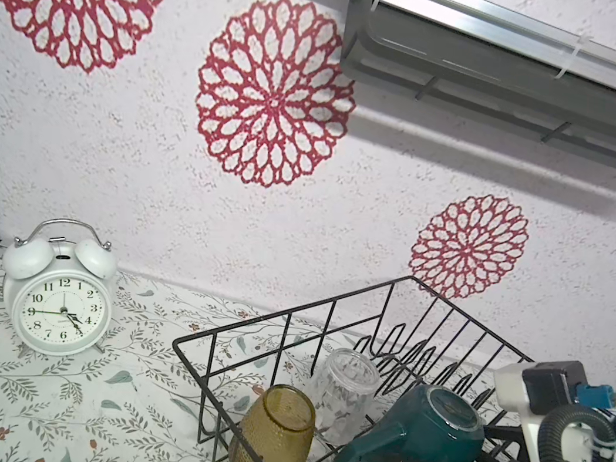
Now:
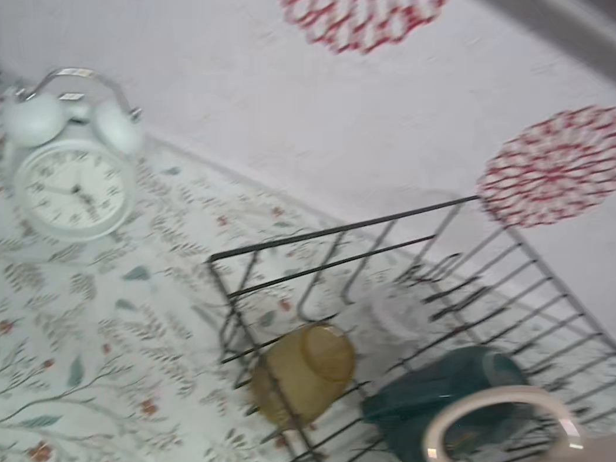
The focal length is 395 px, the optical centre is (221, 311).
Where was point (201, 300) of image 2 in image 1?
[179, 393]
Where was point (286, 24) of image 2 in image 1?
[223, 174]
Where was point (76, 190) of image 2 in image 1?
[63, 311]
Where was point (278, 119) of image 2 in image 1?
[230, 241]
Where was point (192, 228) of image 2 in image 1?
[168, 335]
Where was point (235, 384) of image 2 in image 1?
[213, 460]
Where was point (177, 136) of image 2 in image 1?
[150, 267]
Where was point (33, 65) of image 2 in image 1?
[29, 229]
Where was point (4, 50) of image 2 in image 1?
[5, 222]
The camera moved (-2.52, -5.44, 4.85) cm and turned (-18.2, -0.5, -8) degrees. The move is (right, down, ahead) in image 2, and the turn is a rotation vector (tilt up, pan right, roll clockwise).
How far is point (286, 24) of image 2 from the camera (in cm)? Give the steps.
In image 1: (223, 174)
Lens distortion: small, but non-square pixels can throw off triangulation
Estimated depth ≈ 41.1 cm
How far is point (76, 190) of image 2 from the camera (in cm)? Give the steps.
In image 1: (63, 311)
Lens distortion: small, but non-square pixels can throw off triangulation
Estimated depth ≈ 34.0 cm
